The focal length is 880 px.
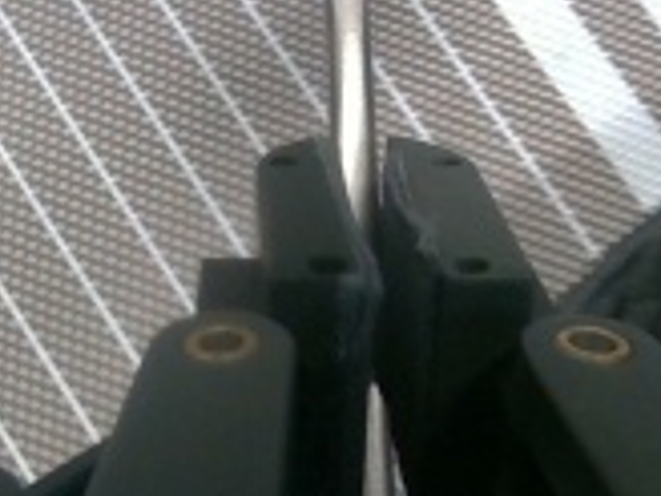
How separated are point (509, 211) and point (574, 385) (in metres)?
0.077

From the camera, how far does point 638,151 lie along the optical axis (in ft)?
0.503

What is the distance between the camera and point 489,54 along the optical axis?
155 millimetres

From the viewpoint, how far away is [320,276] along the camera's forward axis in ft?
0.280

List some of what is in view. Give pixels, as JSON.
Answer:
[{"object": "metal fork", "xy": [356, 58]}]

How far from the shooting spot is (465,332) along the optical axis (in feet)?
0.279

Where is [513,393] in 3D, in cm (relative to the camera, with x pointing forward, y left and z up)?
(8.1, -1.7, -1.4)

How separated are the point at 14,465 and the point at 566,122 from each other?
10.8 centimetres

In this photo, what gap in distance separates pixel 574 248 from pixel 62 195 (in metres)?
0.086

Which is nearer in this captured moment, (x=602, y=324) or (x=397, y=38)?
(x=602, y=324)

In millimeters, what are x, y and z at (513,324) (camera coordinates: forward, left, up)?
(86, -18, -8)

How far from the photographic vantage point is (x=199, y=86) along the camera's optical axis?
150mm

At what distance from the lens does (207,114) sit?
150mm

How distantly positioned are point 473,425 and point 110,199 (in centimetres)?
8.2

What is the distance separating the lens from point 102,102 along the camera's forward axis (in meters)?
0.149

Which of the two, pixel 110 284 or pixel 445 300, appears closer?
pixel 445 300

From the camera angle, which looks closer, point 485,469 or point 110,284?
point 485,469

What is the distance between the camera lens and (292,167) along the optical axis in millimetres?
106
